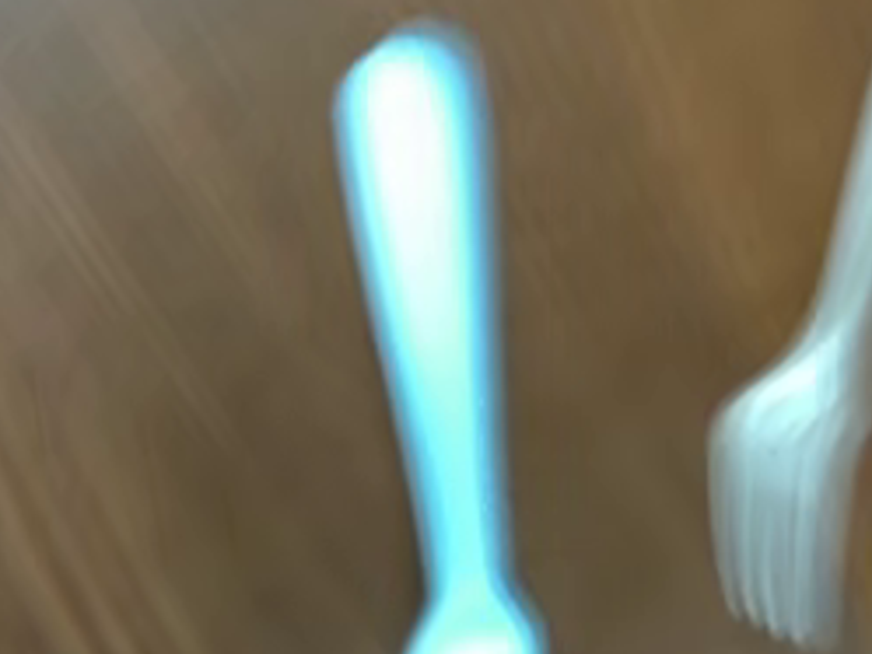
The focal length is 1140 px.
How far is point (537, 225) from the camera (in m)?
0.218
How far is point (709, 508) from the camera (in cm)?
23.7
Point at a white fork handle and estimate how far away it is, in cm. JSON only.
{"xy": [414, 92], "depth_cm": 20.9}
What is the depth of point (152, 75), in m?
0.195
